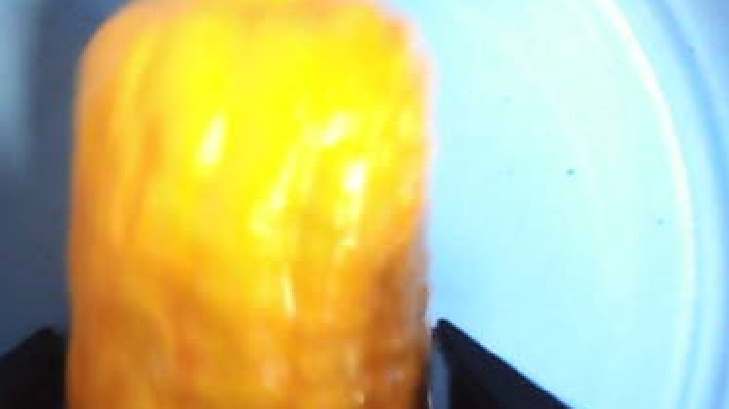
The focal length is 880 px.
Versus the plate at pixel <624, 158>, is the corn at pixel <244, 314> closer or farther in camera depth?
closer
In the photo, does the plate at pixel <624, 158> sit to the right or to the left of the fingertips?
right
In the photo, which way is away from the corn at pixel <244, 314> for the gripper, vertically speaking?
down
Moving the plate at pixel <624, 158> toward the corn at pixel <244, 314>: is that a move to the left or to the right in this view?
left
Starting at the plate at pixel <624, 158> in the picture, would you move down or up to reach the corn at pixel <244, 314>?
down
